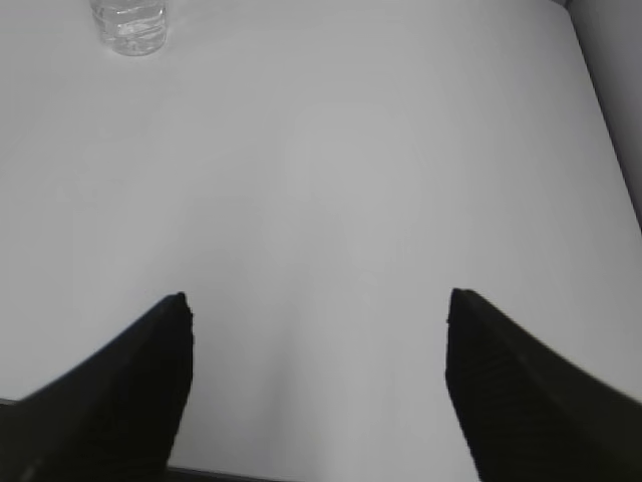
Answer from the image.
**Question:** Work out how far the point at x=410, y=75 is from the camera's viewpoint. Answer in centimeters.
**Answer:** 53.5cm

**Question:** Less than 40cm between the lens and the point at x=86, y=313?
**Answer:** yep

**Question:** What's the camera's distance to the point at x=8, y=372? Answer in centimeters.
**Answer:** 31.3cm

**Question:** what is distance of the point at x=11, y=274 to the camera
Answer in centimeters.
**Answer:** 34.9cm

